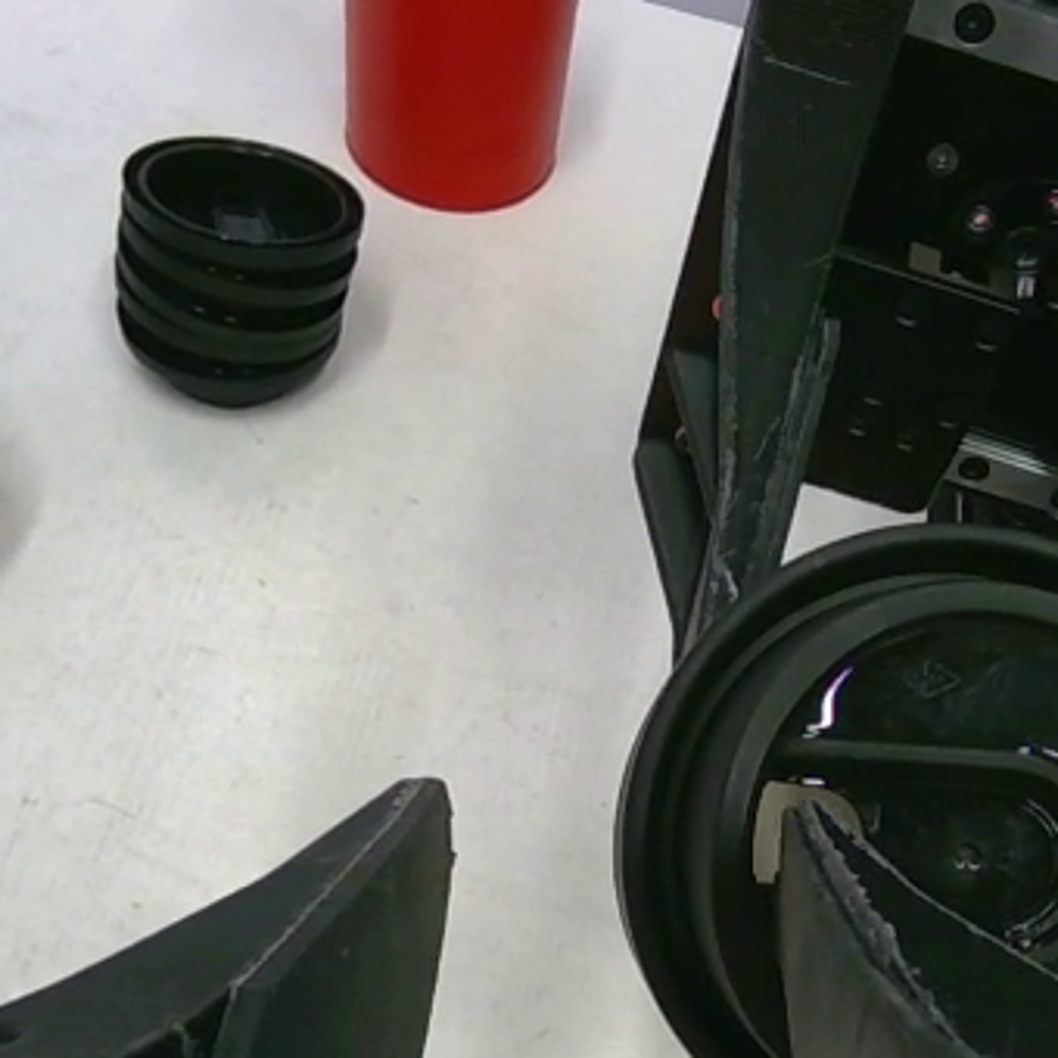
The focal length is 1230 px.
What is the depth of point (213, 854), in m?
0.41
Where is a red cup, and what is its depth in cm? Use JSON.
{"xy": [458, 1], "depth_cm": 51.2}
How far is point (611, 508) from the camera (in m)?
0.53
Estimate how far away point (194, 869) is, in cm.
41.1
